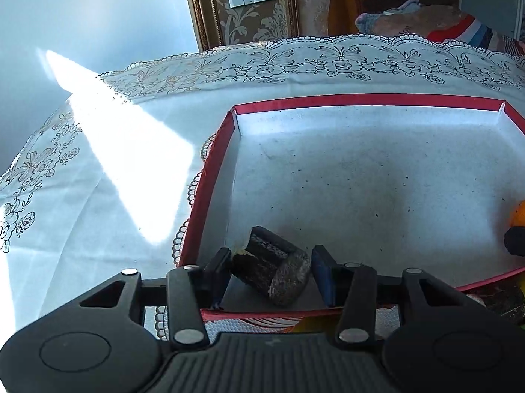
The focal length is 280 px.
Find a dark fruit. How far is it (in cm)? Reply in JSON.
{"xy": [272, 271], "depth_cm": 13.0}
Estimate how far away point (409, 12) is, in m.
1.05
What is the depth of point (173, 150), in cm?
27.2
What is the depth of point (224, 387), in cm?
4.4
